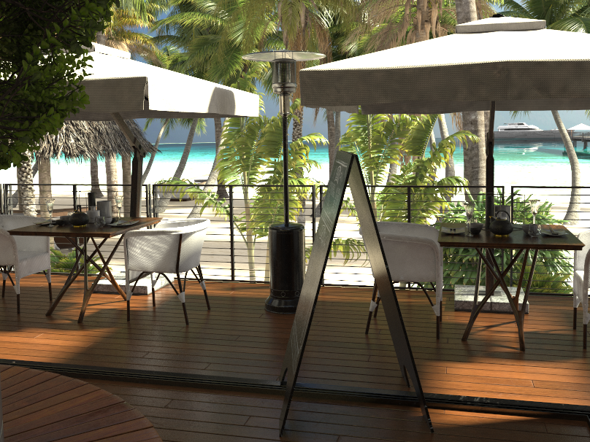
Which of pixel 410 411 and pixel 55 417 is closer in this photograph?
pixel 55 417

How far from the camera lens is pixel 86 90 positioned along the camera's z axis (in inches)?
164

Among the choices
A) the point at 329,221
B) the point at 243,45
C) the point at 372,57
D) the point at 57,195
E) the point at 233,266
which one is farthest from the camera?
the point at 57,195

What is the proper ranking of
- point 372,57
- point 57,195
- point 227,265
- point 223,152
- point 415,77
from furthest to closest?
point 57,195 → point 227,265 → point 223,152 → point 372,57 → point 415,77

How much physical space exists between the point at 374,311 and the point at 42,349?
8.24 feet

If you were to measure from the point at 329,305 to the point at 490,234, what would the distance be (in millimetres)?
1612

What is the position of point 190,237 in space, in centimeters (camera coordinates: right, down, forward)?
(-83, 13, 512)

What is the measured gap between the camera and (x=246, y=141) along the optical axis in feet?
38.7

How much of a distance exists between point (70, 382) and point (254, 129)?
9.31m

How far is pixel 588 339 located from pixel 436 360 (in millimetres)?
1227

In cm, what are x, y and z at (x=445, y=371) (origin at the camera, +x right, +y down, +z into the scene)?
(94, 94, 409)

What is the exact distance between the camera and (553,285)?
31.2 ft

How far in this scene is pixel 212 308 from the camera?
18.4ft

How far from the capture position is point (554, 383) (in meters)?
3.88

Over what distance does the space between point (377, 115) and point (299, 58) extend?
677cm

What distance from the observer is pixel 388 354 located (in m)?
4.42

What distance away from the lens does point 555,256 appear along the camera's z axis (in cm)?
1017

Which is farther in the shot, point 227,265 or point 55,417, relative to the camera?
point 227,265

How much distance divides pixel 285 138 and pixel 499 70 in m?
2.22

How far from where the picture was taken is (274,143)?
1087 cm

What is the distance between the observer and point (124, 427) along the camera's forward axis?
222 centimetres

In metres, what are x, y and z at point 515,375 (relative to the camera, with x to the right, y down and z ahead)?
(1.35, 0.94, 4.01)

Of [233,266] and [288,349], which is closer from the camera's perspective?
[288,349]
